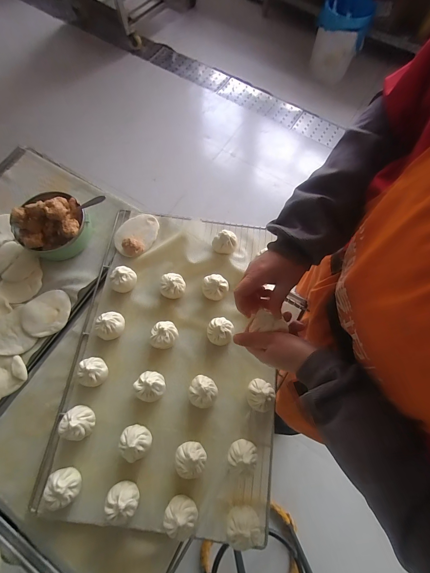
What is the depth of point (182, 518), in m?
0.41
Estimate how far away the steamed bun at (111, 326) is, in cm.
53.5
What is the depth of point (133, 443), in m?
0.45
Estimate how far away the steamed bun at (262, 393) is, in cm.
49.4
